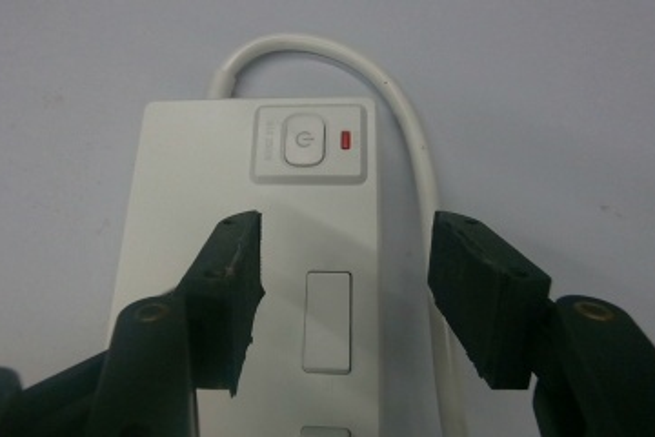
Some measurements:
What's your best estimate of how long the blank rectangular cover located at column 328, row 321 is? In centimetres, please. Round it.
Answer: 3 cm.
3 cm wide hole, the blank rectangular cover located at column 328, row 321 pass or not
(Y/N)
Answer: Y.
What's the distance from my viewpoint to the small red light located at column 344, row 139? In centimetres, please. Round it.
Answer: 13 cm.
